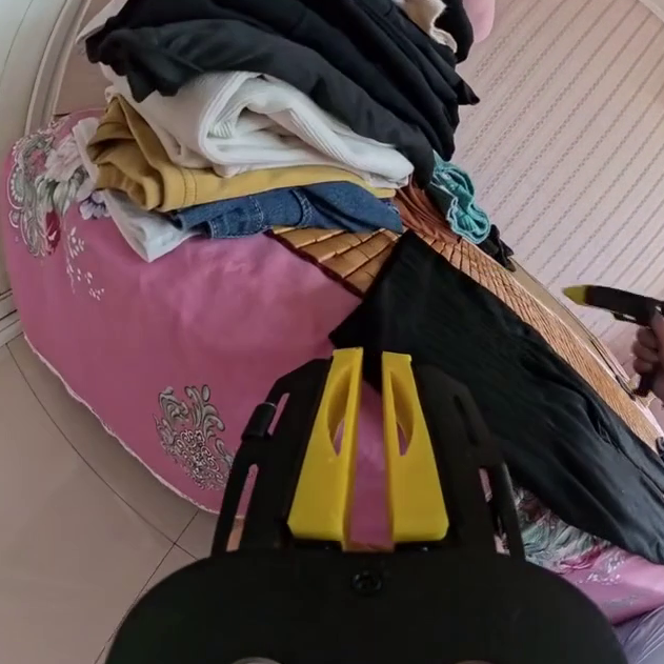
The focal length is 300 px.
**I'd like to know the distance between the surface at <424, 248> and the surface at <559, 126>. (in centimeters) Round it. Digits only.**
274

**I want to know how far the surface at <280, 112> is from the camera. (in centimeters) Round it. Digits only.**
19

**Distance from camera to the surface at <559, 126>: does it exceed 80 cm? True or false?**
true

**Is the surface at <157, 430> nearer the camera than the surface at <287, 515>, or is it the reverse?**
surface at <287, 515>

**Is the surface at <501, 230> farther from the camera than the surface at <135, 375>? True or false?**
true

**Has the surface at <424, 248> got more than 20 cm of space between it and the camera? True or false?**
true

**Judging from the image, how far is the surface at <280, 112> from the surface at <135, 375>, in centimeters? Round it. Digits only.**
33

